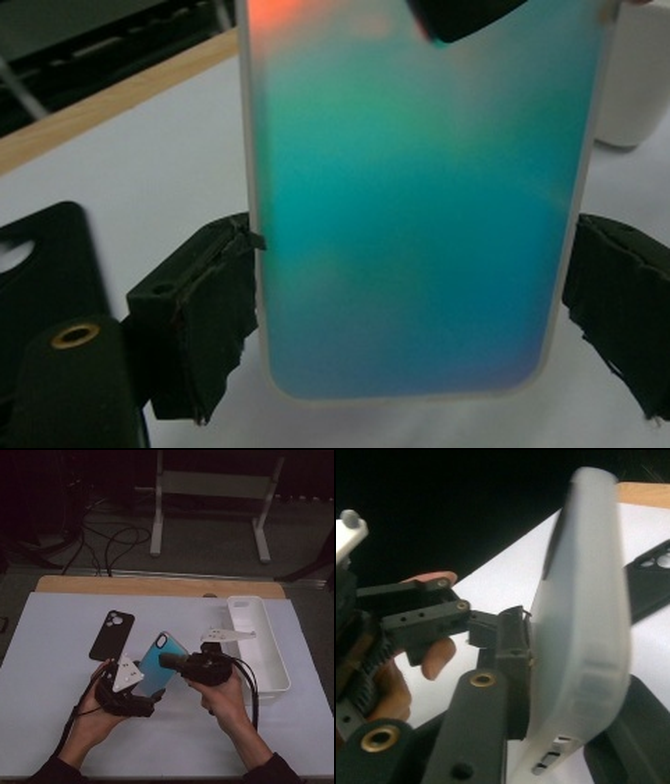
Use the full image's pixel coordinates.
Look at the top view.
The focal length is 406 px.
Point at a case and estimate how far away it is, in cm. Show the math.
Pixel: (419, 215)
Edges: (250, 200), (579, 200)
Span in the image = 579 − 250 = 329 px
True span ≈ 7.4 cm
Distance from the camera = focal length × true span / span in the image = 406 × 7.4 / 329 = 9.1 cm
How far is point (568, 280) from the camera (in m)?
0.096
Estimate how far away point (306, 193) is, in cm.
9.0
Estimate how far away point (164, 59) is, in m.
1.728
